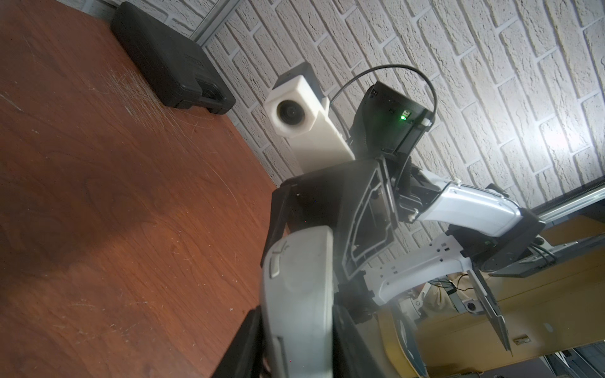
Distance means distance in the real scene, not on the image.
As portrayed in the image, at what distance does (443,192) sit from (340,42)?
501 mm

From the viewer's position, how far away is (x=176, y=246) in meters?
0.309

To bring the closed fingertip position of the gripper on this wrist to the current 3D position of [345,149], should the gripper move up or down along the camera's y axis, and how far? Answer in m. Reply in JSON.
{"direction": "up", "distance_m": 0.085}

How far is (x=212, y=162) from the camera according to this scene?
487 mm

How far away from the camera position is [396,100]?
22.8 cm

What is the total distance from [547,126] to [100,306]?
0.972m

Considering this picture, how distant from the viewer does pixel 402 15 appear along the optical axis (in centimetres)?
55.0

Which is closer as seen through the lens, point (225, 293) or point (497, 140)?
point (225, 293)

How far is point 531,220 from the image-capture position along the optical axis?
33.1 centimetres

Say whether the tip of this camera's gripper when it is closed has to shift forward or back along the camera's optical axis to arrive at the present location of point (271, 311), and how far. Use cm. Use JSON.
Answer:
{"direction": "back", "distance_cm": 2.7}

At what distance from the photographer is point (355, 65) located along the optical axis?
1.989ft

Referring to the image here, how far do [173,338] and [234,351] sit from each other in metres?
0.244

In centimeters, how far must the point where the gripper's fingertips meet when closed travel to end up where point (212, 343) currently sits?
25.6

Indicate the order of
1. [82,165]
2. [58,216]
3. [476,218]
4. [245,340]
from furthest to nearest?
1. [476,218]
2. [82,165]
3. [58,216]
4. [245,340]

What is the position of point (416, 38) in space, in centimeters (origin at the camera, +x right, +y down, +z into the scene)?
(31.3, -38.7, 56.0)

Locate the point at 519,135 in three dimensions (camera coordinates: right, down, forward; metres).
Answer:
(0.611, -0.154, 0.581)

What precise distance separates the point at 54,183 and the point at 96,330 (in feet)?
0.507

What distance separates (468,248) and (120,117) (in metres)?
0.637

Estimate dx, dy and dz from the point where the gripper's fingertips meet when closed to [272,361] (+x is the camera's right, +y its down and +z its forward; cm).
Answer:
(-0.8, -0.3, -3.1)

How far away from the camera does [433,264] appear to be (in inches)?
16.15

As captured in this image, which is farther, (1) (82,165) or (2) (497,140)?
(2) (497,140)

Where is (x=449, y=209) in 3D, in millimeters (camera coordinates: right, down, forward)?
(233, 20, 325)

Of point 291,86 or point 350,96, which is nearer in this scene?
point 291,86

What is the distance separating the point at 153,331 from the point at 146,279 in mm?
55

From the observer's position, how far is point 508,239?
1.151 feet

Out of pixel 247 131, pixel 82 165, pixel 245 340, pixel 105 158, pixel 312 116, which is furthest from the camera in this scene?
pixel 247 131

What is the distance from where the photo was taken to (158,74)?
0.426 meters
